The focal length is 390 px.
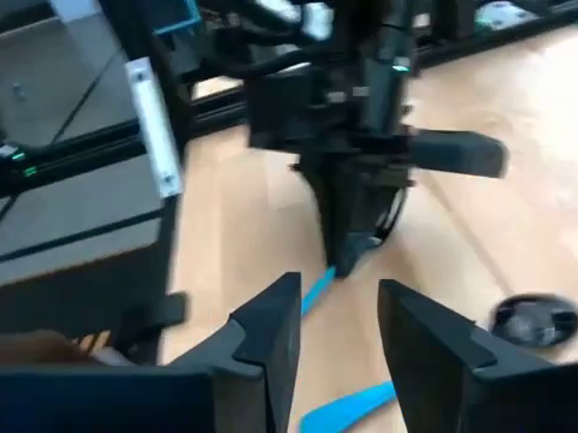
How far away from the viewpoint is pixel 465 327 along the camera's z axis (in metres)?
0.07

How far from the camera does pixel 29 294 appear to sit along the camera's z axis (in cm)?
165.5

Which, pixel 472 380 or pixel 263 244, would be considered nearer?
pixel 472 380

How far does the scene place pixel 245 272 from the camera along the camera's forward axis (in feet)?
1.00

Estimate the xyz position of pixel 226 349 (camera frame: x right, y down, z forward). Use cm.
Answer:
(-1.0, 2.1, 6.3)

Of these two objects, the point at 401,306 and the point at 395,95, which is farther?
the point at 395,95

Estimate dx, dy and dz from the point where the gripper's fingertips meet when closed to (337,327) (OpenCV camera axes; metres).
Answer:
(0.015, 0.052, 0.138)

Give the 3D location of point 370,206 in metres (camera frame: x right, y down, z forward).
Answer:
(0.055, -0.007, 0.259)

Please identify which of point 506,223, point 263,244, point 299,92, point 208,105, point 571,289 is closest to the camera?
point 299,92

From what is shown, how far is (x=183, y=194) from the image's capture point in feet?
1.34

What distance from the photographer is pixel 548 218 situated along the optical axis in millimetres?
262

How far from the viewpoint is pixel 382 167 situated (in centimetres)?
23.3

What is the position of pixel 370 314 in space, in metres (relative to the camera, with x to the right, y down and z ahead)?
(0.052, 0.063, 0.248)

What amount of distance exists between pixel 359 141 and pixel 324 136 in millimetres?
21

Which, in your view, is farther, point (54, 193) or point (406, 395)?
point (54, 193)

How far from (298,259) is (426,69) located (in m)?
0.32

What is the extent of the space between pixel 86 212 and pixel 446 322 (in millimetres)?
2259

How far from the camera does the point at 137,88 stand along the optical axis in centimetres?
42.4

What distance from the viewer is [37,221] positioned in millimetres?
2125

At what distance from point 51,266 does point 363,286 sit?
188.8 cm

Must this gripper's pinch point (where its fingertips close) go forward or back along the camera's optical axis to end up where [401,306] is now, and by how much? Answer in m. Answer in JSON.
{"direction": "back", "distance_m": 0.025}

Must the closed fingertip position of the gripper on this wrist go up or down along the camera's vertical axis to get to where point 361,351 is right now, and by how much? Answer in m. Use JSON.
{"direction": "down", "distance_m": 0.062}

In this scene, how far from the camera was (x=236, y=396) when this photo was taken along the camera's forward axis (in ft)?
0.14

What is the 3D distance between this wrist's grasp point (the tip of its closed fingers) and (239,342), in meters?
0.05

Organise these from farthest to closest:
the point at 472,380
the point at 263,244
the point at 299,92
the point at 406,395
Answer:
1. the point at 263,244
2. the point at 299,92
3. the point at 406,395
4. the point at 472,380

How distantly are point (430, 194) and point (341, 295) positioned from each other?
117 millimetres
